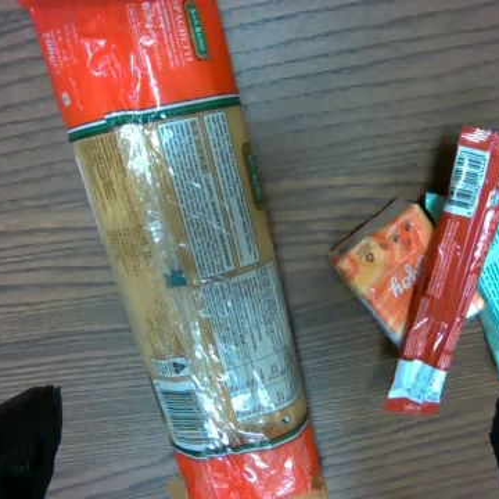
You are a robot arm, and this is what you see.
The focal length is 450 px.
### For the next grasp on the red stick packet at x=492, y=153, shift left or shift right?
Right.

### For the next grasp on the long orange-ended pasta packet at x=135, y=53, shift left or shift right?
Left.

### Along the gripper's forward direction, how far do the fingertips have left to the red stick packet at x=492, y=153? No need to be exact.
Approx. 14 centimetres.

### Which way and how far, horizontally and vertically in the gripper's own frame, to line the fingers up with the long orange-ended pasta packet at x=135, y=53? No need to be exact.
Left: 6 centimetres; up: 7 centimetres.

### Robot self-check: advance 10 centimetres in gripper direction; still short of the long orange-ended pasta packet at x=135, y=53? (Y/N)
Y.

